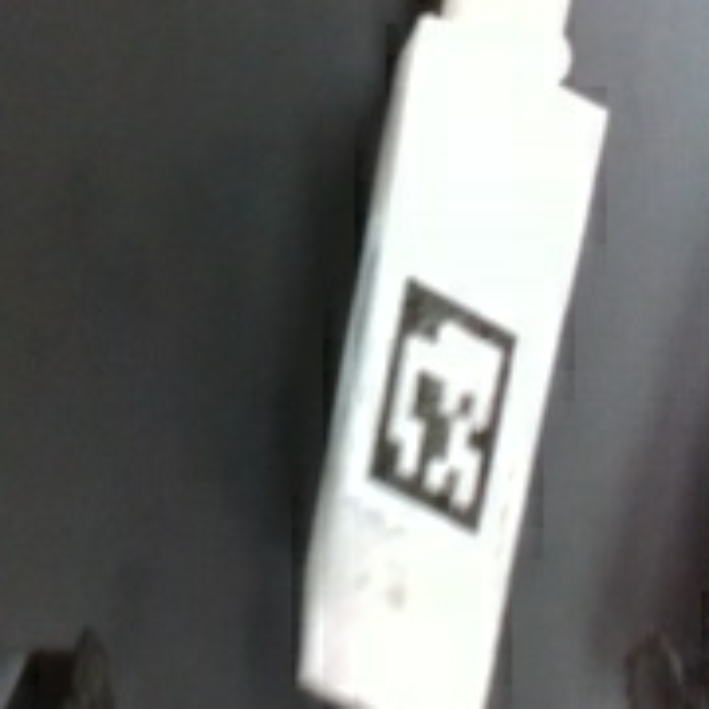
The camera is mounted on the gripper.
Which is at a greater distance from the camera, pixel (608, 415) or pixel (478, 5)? pixel (608, 415)
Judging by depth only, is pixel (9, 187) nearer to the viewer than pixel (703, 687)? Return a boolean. False
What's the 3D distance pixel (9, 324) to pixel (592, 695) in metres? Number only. 0.130
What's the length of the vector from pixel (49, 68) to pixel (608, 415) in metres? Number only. 0.120
